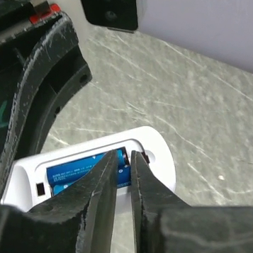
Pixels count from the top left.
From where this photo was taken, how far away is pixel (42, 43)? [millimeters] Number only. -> 160
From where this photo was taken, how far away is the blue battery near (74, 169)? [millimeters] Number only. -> 154
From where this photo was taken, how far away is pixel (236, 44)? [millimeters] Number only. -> 703
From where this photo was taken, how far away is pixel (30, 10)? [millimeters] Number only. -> 170
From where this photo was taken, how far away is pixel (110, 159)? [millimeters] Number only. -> 135
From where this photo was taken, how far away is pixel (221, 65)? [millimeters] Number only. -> 688
